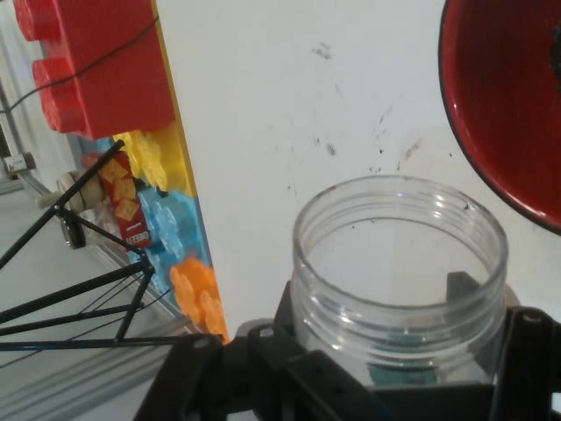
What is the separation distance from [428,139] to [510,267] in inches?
3.82

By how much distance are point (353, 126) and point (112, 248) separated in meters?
1.31

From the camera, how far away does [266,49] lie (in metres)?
0.48

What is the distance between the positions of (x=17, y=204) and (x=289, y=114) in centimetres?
210.8

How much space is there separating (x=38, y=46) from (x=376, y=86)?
1.07 meters

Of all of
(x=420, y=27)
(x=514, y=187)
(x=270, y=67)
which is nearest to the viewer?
(x=514, y=187)

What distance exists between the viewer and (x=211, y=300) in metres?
0.97

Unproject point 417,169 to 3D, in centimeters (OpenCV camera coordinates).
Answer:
(9.4, -2.8, 37.3)

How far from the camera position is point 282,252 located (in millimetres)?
570

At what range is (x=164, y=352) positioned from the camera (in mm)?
1106

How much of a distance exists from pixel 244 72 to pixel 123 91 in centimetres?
41.0

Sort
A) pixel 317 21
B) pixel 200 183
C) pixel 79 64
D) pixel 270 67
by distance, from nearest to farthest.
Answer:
pixel 317 21 < pixel 270 67 < pixel 200 183 < pixel 79 64

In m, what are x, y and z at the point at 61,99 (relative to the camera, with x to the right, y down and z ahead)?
(-0.343, -0.170, 0.829)

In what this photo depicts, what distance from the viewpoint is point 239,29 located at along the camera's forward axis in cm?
50.2

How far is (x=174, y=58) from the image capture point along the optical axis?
63.4cm

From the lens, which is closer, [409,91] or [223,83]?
[409,91]

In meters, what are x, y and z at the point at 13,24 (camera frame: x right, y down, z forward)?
(-0.684, -0.467, 1.356)

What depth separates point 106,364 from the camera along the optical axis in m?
1.06

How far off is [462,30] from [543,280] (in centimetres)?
16.0

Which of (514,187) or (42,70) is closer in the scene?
(514,187)

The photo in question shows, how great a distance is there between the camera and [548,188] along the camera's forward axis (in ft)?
0.81

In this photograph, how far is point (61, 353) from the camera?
1.14 metres

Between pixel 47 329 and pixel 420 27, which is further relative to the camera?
pixel 47 329
